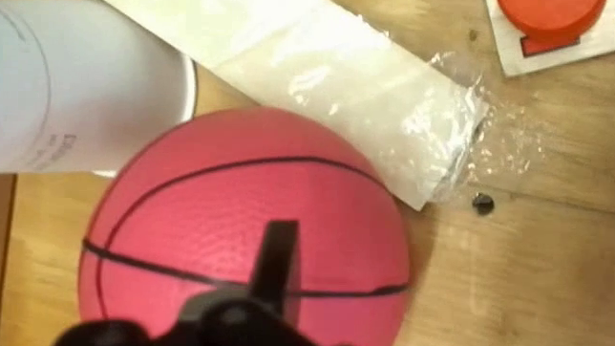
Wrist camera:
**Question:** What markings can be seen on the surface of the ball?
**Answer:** It has dark curved lines running across it, like the seams of a basketball.

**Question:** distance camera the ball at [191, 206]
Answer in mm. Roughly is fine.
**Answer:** 222

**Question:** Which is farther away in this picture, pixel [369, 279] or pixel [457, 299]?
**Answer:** pixel [457, 299]

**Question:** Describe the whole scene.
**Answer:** A pinkish-red ball with dark lines sits on a wooden surface, with dark, blurry gripper parts in front of it at the bottom. Behind it are a white rounded object on the left and a long pale item in clear, crinkly plastic. Part of a round red object on a pale base shows in the top right corner.

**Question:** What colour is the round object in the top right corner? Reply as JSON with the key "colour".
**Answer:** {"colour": "red"}

